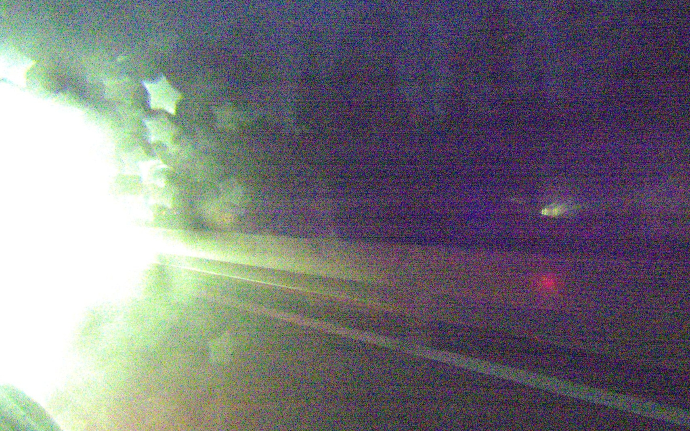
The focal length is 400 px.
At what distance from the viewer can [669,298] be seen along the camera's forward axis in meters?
3.80

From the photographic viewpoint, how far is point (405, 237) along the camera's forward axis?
6.47m

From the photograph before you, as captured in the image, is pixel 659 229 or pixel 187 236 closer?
pixel 659 229

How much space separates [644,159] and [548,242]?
28.6 meters

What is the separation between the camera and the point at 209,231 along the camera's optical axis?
30.6 feet

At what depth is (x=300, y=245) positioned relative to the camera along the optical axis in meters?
7.12

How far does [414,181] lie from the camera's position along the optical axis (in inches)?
292

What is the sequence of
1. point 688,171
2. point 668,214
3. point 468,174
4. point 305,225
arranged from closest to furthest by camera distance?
point 668,214, point 305,225, point 688,171, point 468,174

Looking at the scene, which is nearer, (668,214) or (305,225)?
(668,214)

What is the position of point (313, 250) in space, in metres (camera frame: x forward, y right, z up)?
(6.93, -0.55, -0.58)

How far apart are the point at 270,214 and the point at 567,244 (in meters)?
6.47

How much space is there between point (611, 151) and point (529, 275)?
99.2 feet

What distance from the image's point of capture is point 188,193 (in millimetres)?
79921

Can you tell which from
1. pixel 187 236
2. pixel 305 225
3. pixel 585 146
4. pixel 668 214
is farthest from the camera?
pixel 585 146

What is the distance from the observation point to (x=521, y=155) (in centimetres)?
3223

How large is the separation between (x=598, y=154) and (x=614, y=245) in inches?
1169

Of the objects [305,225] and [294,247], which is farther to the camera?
[305,225]

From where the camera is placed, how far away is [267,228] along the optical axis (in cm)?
892

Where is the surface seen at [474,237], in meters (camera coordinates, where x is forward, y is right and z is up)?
(6.61, 2.12, -0.34)

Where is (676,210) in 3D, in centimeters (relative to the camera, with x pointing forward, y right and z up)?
(497, 410, 6)

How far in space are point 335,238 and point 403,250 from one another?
1.51 meters

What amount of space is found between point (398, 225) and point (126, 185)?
7081cm

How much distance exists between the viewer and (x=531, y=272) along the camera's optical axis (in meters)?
4.62
